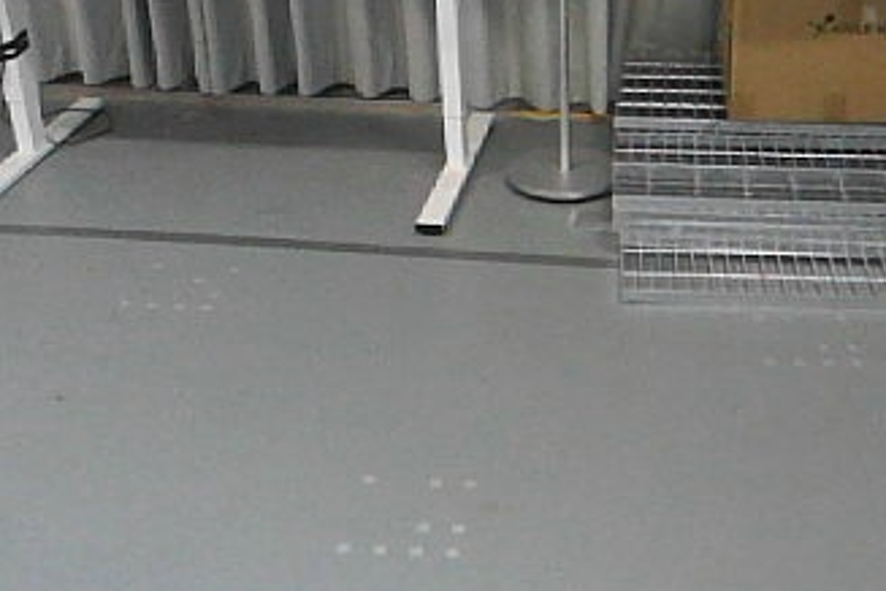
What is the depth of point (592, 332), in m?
2.50
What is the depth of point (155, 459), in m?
2.23
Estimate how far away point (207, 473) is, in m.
2.18
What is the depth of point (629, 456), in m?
2.22
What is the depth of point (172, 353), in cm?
247.1
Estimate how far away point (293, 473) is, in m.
2.18
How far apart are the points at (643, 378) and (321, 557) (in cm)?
66.4
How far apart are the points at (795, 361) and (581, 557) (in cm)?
65.6
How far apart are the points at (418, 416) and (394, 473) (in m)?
0.13
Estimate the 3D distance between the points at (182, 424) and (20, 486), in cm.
26.9
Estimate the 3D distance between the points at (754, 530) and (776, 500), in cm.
11.5
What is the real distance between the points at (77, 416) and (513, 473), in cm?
85.7
